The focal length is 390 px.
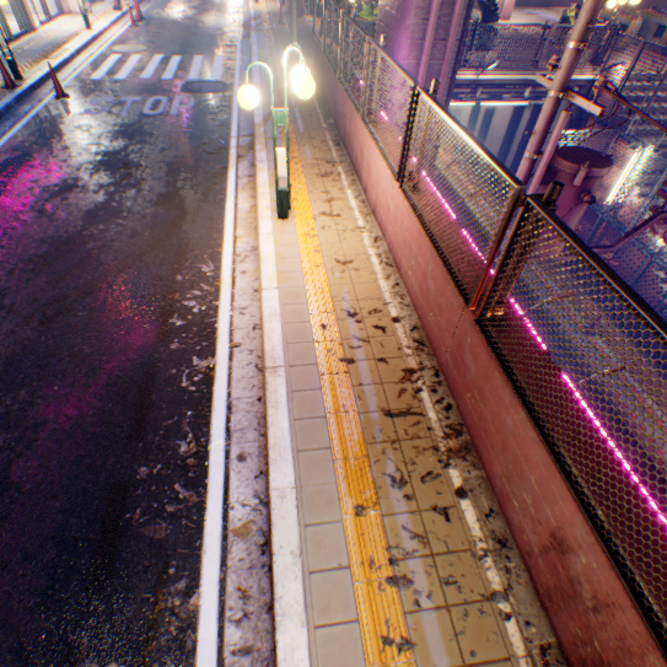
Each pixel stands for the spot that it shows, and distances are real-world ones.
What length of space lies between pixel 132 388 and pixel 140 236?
3.17 metres

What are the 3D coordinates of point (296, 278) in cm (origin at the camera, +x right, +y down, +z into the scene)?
(-53, -79, 555)

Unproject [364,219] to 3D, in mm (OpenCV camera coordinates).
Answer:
(518, -1955, 6717)

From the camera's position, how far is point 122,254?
6.06m

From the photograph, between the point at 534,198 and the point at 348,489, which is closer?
the point at 534,198

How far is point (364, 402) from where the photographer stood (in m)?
4.17

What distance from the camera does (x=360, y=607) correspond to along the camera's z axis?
115 inches

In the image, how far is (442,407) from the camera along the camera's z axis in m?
4.16

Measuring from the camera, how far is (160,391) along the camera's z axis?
4.37 m

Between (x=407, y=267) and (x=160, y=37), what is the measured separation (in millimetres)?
18588

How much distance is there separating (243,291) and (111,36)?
18.2m

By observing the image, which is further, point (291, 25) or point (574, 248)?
point (291, 25)

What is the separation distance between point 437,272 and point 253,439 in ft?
8.71

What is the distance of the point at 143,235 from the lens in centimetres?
645

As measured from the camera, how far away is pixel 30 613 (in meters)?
2.94

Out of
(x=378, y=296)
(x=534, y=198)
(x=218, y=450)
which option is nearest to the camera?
(x=534, y=198)

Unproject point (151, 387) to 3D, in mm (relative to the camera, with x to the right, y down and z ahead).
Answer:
(-2063, 610, 4401)

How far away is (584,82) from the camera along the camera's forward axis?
14.6 metres

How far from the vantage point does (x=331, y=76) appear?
382 inches

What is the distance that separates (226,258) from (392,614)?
198 inches

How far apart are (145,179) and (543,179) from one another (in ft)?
23.9

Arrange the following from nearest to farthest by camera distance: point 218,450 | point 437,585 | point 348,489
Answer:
point 437,585
point 348,489
point 218,450

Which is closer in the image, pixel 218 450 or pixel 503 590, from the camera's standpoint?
pixel 503 590
